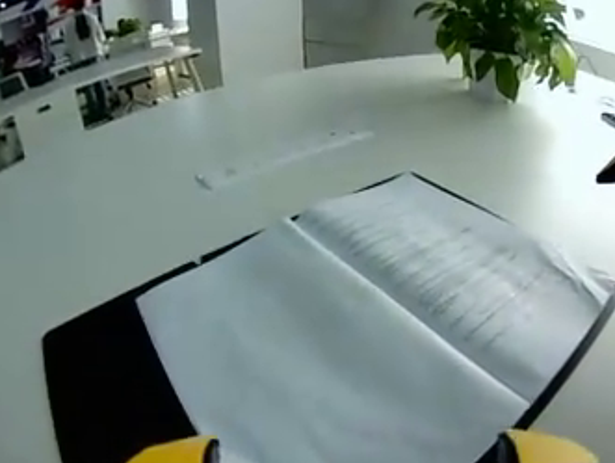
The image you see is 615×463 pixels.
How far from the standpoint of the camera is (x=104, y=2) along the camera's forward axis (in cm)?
530.2

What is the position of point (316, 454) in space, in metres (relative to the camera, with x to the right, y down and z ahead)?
(0.002, 0.136, 0.212)

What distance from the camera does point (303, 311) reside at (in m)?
0.313

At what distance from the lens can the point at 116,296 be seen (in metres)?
0.355

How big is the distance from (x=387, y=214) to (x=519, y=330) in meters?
0.193

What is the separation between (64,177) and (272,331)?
0.592 metres

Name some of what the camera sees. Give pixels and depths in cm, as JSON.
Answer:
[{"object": "folder", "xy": [101, 393], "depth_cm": 26.1}, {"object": "potted plant", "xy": [504, 26], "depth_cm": 69.5}]

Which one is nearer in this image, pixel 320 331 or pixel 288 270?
pixel 320 331

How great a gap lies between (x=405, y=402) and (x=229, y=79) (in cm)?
288.5

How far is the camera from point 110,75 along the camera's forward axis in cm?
198.5

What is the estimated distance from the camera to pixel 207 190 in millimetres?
520

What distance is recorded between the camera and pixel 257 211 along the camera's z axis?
46.3 cm

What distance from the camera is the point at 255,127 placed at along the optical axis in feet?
2.360

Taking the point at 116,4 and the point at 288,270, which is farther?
the point at 116,4

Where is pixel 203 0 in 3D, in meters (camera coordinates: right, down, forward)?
(-0.813, -1.699, 2.471)

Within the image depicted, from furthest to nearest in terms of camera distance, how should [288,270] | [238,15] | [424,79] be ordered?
[238,15]
[424,79]
[288,270]

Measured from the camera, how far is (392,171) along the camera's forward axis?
521 mm

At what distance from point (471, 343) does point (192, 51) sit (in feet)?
8.057
